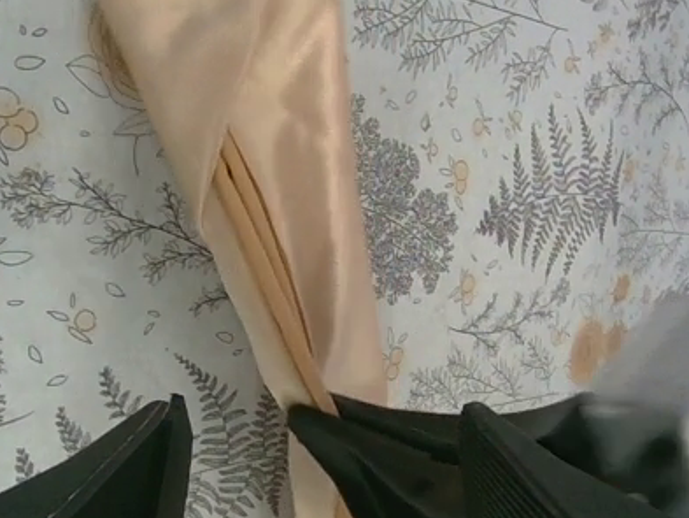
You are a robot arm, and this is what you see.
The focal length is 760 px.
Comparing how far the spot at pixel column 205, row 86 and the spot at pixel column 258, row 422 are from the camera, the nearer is the spot at pixel column 205, row 86.
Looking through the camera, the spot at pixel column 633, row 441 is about 145 mm away.
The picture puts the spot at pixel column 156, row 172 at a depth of 257 mm.
